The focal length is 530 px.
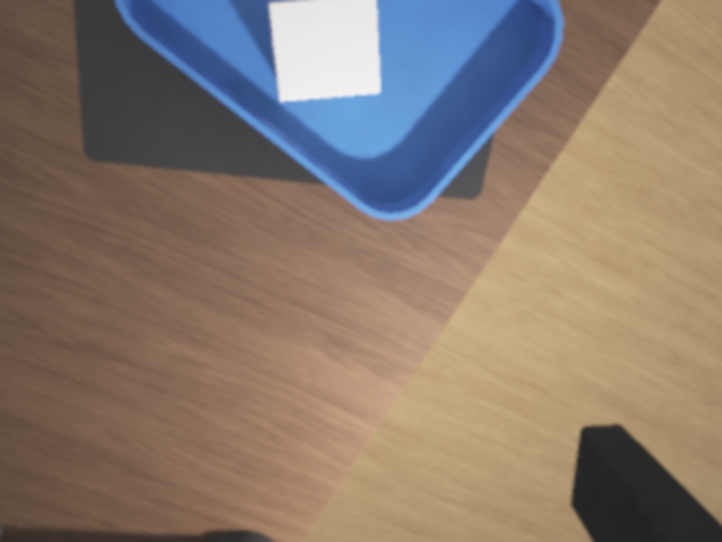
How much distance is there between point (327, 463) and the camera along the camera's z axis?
0.52m

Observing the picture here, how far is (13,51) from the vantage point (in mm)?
365

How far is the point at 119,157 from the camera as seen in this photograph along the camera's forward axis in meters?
0.40

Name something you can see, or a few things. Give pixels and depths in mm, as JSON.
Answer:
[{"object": "box", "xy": [327, 47], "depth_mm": 318}]

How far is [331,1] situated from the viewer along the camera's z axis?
30.9 cm

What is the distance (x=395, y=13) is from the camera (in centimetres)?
37.3

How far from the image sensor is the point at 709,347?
64.15 inches

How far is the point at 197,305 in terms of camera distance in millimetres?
450

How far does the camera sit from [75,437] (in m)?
0.49

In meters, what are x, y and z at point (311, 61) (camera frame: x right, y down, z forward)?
(-0.031, -0.127, 0.320)
